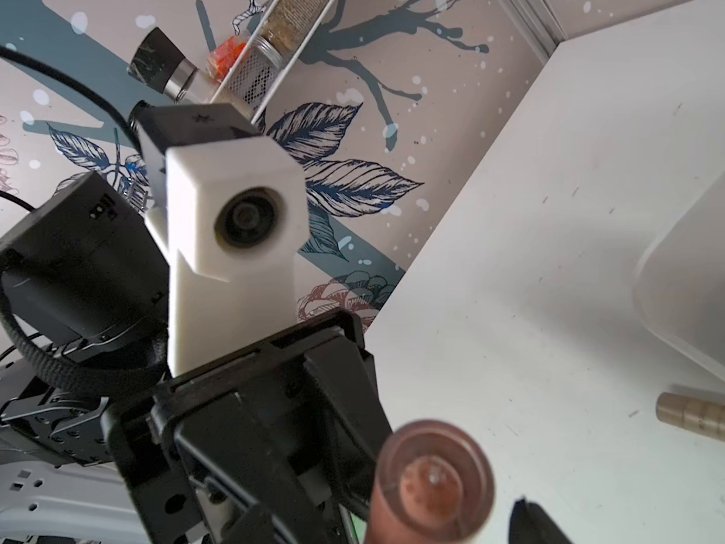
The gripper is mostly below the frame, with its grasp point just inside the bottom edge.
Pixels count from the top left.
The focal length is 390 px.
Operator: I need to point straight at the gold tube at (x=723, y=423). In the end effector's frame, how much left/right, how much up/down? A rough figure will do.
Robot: Move 20 cm right and 8 cm down.
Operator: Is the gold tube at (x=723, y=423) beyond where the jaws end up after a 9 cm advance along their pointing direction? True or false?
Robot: true
